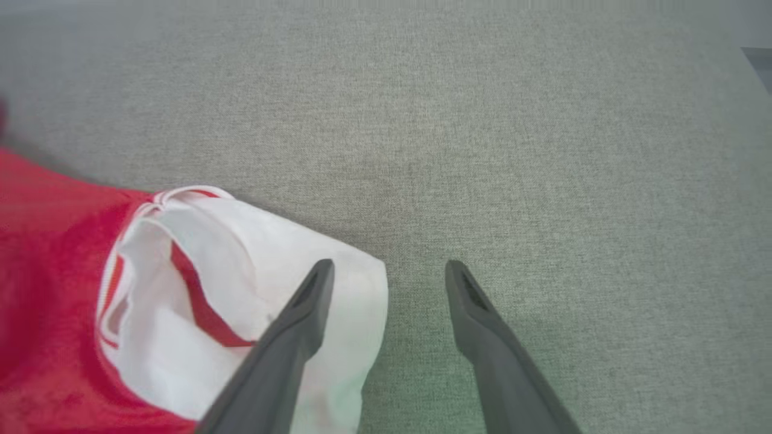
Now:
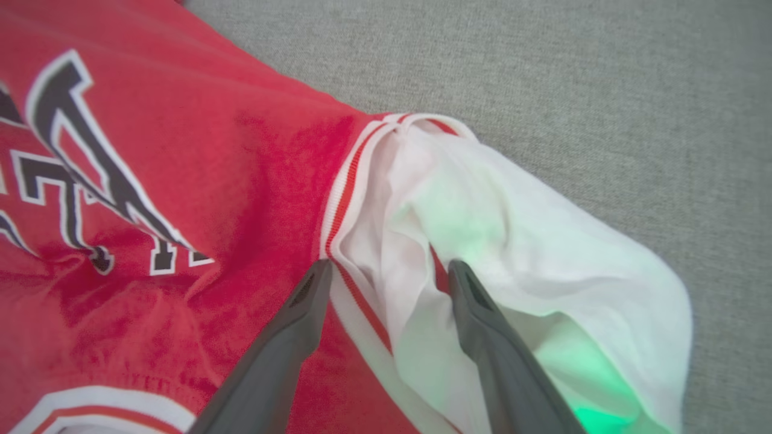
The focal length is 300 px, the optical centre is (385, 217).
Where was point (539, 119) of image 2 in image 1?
[294, 165]
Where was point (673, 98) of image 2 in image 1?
[393, 127]
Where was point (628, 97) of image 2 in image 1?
[360, 134]
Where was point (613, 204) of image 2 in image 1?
[351, 217]
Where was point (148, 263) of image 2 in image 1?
out of view
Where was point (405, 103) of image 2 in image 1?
[190, 174]
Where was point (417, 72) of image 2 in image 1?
[199, 147]
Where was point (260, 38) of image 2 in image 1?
[70, 142]
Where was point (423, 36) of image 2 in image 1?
[203, 116]
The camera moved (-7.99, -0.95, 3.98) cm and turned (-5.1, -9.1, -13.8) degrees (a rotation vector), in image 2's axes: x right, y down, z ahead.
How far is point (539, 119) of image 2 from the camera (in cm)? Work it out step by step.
Same point in image 1: (294, 165)
Lens distortion: small
With the camera's turn undone = (294, 165) rotated by (5.1, 9.1, 13.8) degrees = (360, 125)
Parallax in x = 360 − 539 = -179 px
Pixels from centre = 360 − 385 = -25 px
Depth = (focal length × move right − pixels from centre × move ahead) / parallax = (300 × (-7.99) − (-25) × 3.98) / (-179) = (-2397 − (-99.5)) / (-179) = -2297.5 / (-179) = 12.8 cm
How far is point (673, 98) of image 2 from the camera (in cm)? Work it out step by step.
Same point in image 1: (393, 127)
Lens distortion: too large to triangulate
Depth ≈ 12.5 cm
